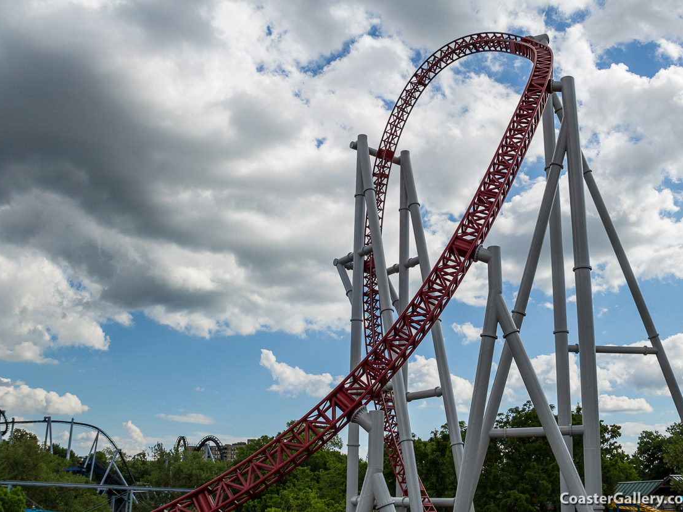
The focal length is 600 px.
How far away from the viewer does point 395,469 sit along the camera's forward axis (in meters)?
18.2

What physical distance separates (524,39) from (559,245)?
23.4 feet

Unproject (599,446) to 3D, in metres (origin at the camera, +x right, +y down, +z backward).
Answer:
(5.04, 3.73, -11.76)

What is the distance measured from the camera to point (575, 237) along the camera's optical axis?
13202mm

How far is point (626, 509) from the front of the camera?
32559mm

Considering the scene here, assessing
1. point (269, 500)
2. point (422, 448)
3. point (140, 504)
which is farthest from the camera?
point (140, 504)

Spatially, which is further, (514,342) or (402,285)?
(402,285)

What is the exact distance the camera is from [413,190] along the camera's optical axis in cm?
1792

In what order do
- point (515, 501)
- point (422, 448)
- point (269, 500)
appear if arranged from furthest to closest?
1. point (269, 500)
2. point (422, 448)
3. point (515, 501)

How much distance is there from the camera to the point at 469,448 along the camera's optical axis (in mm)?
11530

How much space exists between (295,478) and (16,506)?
2148 centimetres

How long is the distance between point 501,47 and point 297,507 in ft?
77.5

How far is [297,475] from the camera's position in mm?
42684

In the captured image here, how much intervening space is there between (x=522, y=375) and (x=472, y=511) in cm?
383

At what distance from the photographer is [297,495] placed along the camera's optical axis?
32.3 metres

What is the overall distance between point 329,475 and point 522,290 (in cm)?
2923

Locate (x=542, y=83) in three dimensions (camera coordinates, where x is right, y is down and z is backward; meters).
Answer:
(5.07, -4.36, -15.19)

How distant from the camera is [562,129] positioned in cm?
1416

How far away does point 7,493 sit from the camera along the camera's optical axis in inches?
933

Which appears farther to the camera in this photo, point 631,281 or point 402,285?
point 402,285

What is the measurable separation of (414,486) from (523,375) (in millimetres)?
4146

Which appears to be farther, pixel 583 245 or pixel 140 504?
pixel 140 504

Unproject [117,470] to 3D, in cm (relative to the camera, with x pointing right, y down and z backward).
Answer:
(-1691, 1620, -4499)
